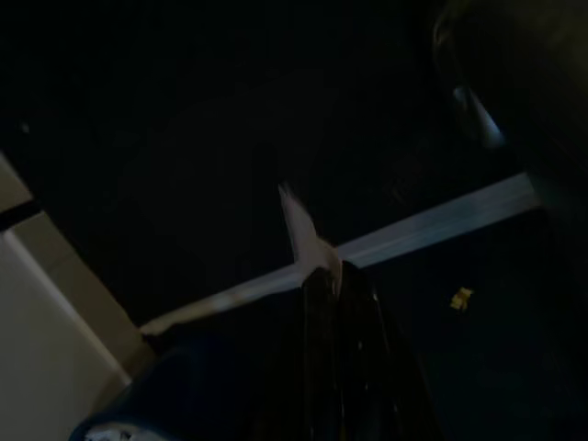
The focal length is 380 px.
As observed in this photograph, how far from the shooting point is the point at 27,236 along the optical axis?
0.781 m

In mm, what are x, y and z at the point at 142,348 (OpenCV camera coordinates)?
(-366, 302, 894)

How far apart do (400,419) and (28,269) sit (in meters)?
0.913

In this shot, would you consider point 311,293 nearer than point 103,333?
Yes

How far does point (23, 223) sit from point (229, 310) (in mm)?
465

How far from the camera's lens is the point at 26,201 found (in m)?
0.793

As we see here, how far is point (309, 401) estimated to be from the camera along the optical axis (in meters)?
0.065

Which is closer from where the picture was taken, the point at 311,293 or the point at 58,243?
the point at 311,293

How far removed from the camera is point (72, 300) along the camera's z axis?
2.679 feet

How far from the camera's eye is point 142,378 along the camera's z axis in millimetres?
754

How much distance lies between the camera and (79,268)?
2.743ft

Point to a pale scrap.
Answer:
[299, 224]

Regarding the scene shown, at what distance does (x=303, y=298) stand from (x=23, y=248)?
88.5cm

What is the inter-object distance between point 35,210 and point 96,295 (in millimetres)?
225

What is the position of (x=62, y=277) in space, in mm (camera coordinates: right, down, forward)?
(-508, 122, 816)

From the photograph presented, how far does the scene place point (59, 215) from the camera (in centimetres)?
79.1

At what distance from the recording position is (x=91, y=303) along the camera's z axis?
33.30 inches

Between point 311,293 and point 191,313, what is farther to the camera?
point 191,313
